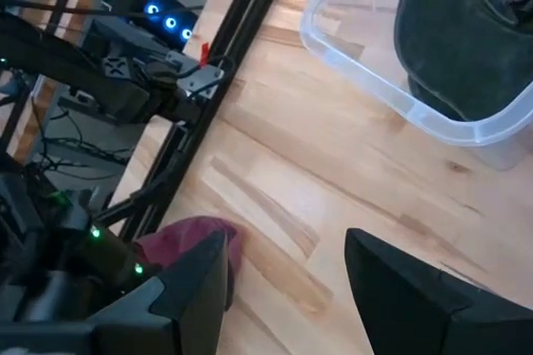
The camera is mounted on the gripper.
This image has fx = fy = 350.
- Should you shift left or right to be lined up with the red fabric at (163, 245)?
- It's left for the red fabric at (163, 245).
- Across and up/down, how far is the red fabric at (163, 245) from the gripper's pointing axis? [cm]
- Move the gripper 15.9 cm to the left and 20.7 cm down.
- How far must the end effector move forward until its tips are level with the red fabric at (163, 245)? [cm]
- 36.3 cm from the fingertips.
